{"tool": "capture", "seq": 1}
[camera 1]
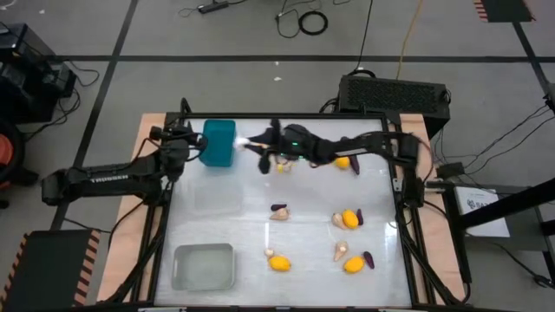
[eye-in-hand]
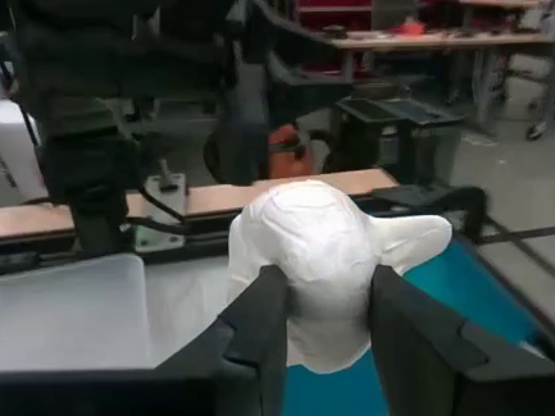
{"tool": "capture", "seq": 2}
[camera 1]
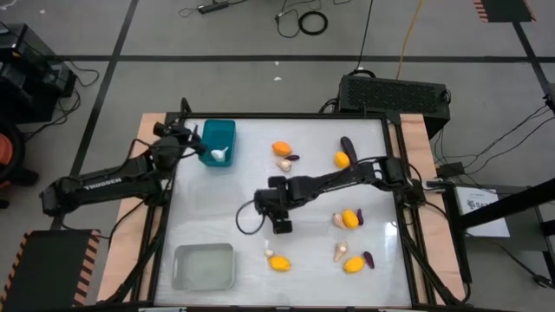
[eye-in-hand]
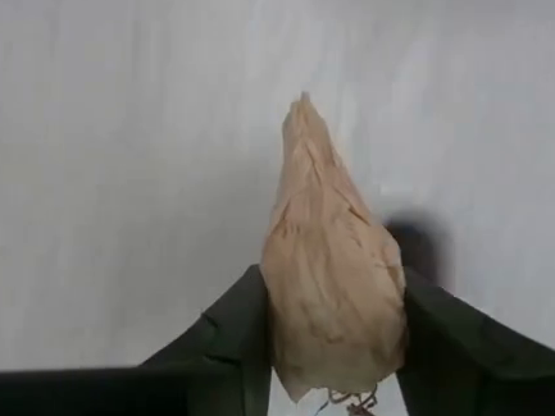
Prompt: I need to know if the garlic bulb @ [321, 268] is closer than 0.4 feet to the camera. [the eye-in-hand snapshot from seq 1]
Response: yes

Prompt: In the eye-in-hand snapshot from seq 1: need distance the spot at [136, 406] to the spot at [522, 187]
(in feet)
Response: About 9.6 feet, straight-line.

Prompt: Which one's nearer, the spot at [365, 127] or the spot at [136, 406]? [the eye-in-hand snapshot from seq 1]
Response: I'd say the spot at [136, 406].

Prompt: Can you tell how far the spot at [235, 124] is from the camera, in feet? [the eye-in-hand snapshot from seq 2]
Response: The spot at [235, 124] sits about 0.5 feet away.

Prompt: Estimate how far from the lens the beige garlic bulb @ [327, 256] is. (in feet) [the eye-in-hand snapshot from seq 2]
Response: I'd say 0.3 feet.

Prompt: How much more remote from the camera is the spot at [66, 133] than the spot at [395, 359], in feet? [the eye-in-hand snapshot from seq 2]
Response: The spot at [66, 133] is 0.2 feet farther back.

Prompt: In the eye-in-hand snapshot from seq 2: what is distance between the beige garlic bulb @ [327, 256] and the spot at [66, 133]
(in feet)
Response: 0.4 feet

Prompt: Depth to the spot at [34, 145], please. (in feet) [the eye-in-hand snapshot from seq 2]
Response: About 0.5 feet from the camera.

